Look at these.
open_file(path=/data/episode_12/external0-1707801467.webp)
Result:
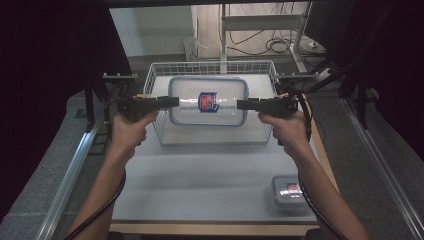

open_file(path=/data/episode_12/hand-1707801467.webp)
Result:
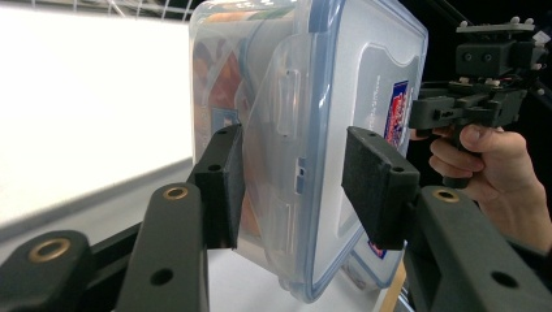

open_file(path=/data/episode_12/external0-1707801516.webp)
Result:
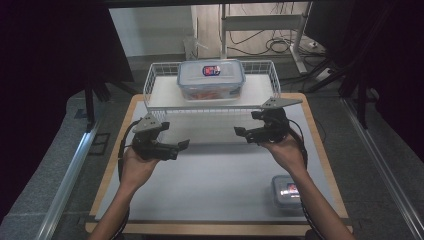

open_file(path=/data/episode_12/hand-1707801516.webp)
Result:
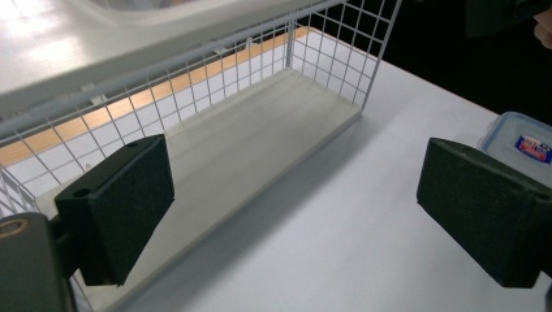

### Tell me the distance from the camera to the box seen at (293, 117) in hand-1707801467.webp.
Around 11.4 centimeters

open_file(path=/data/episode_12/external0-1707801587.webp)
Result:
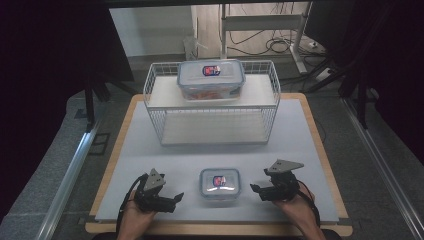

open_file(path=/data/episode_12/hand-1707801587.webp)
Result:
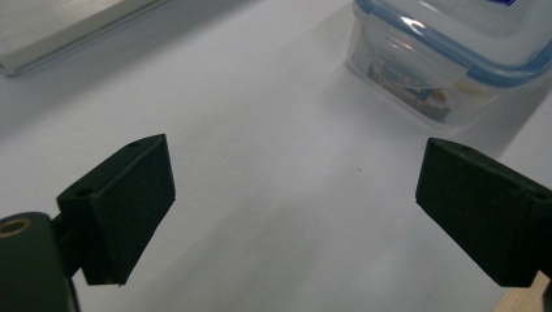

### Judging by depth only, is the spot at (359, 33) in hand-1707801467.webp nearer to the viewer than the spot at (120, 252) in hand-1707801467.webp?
No

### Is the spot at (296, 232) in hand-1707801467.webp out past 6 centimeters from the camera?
Yes

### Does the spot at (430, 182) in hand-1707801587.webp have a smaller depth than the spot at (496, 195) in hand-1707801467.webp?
Yes

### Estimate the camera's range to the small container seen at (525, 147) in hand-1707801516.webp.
Around 32.9 centimeters

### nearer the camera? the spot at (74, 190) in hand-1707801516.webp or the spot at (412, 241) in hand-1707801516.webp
The spot at (74, 190) in hand-1707801516.webp

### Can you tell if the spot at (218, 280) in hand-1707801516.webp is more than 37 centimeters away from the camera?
No

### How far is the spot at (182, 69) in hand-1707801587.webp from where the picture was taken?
Around 18.1 centimeters

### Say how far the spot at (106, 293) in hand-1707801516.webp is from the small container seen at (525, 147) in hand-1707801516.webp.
Around 46.2 centimeters

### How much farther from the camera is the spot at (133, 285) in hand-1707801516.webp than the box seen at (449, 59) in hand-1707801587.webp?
12.1 centimeters

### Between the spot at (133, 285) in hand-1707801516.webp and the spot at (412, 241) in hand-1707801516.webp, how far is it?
Around 27.2 centimeters

